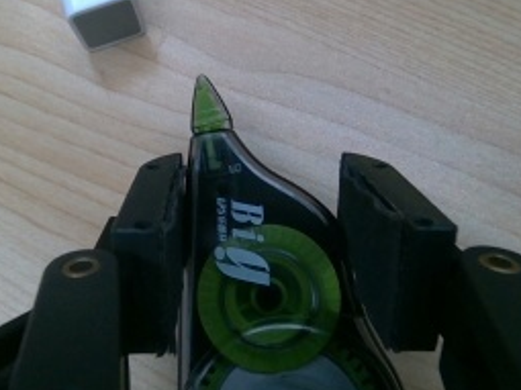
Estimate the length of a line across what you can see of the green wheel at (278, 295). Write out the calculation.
Actual span ≈ 2.6 cm
Edge pixels: (206, 332), (334, 268)
Span in the image = √((334 − 206)² + (332 − 268)²) = 143 px
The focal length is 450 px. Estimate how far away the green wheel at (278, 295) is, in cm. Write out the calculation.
Depth = focal length × actual span ÷ span in the image = 450 × 2.6 ÷ 143 = 8.2 cm
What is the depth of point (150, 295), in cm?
7.1
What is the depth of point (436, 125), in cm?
12.9
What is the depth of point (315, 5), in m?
0.142
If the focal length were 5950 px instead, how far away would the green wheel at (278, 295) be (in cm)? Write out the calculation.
Depth = focal length × actual span ÷ span in the image = 5950 × 2.6 ÷ 143 = 108.2 cm
